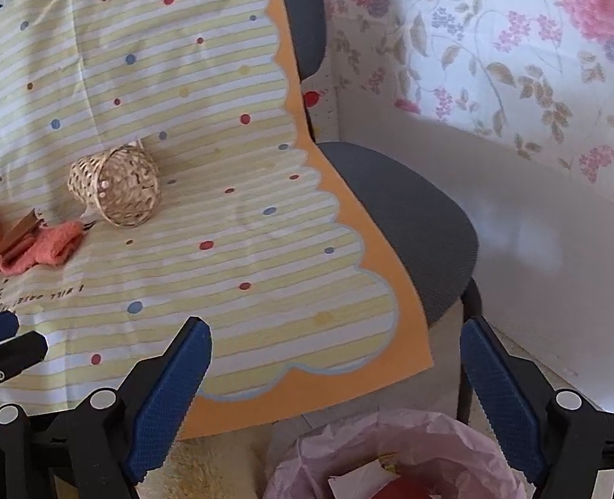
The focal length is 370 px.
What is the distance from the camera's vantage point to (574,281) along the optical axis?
51.7 centimetres

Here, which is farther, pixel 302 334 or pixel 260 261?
pixel 260 261

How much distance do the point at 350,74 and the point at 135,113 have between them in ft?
1.796

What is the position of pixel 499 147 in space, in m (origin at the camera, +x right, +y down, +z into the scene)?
(0.324, -0.169, 0.553)

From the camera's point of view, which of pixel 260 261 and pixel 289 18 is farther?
pixel 289 18

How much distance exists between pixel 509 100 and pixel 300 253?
0.430 m

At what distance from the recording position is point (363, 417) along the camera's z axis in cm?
38.7

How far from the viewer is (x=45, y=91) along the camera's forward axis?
38.4 cm

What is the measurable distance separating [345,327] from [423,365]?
0.230 ft

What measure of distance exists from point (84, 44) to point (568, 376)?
102.2 centimetres

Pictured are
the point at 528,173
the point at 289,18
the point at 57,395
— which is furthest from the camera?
the point at 528,173

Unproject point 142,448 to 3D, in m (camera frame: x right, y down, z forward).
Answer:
(-0.037, 0.045, 0.069)

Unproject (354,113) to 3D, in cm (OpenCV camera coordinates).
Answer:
(11.4, -33.5, 87.1)

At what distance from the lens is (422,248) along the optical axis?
1.009ft

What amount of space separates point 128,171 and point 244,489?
1.171ft

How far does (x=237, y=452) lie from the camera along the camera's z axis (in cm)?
35.5

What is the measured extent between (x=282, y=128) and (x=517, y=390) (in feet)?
1.663

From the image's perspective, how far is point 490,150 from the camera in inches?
22.53

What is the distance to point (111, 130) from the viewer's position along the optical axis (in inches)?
17.62

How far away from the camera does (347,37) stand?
2.482 ft

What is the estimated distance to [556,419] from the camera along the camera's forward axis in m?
0.064

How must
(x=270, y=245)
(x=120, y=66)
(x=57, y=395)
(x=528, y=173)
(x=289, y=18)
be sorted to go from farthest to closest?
1. (x=528, y=173)
2. (x=289, y=18)
3. (x=120, y=66)
4. (x=270, y=245)
5. (x=57, y=395)

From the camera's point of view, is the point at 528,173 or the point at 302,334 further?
the point at 528,173
